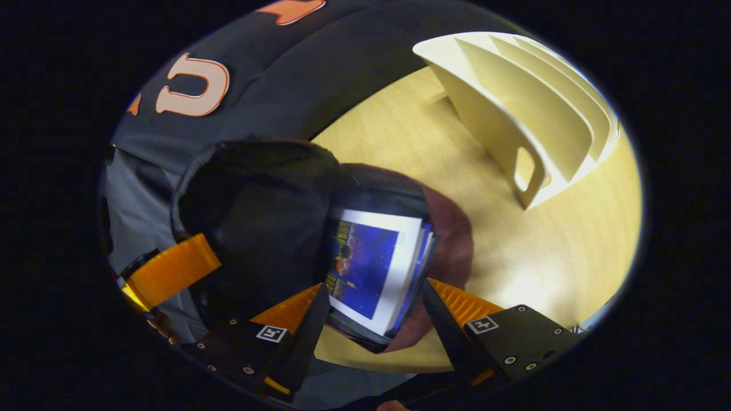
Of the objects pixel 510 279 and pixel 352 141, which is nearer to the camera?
pixel 510 279

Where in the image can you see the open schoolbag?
[446,251]

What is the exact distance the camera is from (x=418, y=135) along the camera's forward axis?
33.0 cm

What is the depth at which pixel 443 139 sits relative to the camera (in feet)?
0.959

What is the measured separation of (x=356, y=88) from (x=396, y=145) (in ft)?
0.851

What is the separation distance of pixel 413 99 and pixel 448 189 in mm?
291

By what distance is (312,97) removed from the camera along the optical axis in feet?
1.323

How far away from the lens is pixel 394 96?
0.409 m

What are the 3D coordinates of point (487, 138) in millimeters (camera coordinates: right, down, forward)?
(167, -113, 193)

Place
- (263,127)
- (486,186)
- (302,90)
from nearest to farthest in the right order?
1. (486,186)
2. (302,90)
3. (263,127)

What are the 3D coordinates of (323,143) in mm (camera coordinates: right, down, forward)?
(-132, -237, 527)

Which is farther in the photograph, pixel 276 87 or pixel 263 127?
pixel 263 127

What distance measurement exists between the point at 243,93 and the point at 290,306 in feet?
1.827

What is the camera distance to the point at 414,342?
23.8cm

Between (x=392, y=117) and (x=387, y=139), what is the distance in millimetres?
80

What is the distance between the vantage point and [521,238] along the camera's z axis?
7.29 inches

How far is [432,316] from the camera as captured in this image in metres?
0.109

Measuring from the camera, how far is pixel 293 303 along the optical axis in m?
0.106
